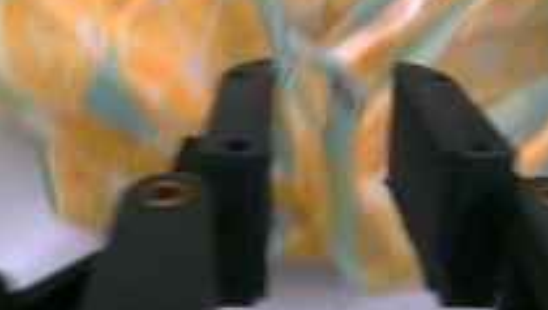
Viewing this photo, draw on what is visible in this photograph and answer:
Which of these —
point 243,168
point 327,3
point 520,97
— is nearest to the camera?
point 243,168

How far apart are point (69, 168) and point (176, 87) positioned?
0.131 ft

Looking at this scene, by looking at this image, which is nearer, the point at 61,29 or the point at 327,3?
the point at 61,29

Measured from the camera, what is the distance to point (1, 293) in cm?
6.3

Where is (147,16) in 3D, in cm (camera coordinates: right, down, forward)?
(-2.5, -2.8, 11.2)

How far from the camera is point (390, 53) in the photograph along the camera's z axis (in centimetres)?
12.2

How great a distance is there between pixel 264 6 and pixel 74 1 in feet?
0.121

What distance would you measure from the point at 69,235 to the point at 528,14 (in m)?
0.131

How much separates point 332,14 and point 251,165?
10.5 centimetres

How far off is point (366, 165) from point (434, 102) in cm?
3.1

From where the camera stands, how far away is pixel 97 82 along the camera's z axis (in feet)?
0.363

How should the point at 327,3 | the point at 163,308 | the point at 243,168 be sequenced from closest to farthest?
the point at 163,308 → the point at 243,168 → the point at 327,3

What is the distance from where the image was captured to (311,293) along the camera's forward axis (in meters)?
0.160

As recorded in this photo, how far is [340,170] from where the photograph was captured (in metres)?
0.113

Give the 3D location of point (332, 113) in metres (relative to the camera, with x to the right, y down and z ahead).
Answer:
(0.012, -0.009, 0.113)

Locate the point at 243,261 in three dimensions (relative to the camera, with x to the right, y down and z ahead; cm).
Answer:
(-0.4, 1.5, 8.0)

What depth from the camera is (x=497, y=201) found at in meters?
0.075

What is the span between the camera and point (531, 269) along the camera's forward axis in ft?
0.210

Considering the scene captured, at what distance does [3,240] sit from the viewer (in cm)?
15.6

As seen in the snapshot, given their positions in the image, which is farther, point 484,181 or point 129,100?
point 129,100

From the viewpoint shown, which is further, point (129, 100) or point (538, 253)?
point (129, 100)

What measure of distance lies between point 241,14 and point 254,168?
4.8cm

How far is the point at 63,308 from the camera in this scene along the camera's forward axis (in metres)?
0.070
